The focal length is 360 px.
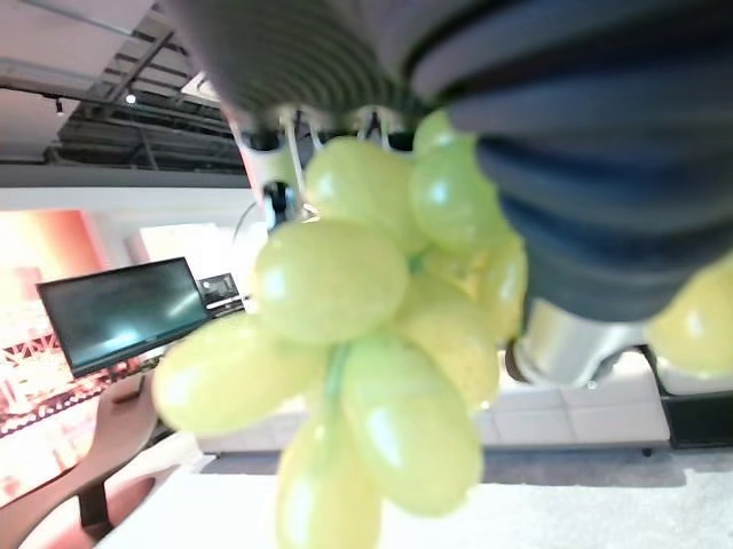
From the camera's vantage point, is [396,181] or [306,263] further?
[396,181]

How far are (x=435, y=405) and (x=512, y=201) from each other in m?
0.04

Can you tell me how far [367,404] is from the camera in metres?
0.07

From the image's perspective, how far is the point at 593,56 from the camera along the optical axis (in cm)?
4.1

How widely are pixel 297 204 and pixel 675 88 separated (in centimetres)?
10.4

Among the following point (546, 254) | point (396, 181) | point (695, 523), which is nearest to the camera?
point (546, 254)

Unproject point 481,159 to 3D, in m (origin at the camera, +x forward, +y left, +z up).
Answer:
(0.063, -0.019, 0.024)

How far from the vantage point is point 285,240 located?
2.66 inches

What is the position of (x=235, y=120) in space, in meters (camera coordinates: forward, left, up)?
(0.089, 0.035, 0.043)

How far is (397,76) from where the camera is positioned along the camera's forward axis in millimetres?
60

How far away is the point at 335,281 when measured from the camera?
6.7 centimetres

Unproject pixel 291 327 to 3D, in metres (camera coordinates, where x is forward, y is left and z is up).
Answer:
(0.071, 0.017, -0.007)

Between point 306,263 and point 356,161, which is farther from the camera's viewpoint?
point 356,161

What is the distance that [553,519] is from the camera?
120.1cm

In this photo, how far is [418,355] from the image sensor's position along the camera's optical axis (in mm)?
77

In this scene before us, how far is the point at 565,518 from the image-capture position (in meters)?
1.19

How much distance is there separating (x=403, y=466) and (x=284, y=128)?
3.65 inches

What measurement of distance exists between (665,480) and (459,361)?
1.65 meters

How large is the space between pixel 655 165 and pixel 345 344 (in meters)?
0.06

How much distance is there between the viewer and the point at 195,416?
7.7 centimetres

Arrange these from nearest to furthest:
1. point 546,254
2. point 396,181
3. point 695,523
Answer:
point 546,254 < point 396,181 < point 695,523

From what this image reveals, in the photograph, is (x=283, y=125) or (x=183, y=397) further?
(x=283, y=125)

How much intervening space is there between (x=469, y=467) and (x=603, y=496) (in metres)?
1.56
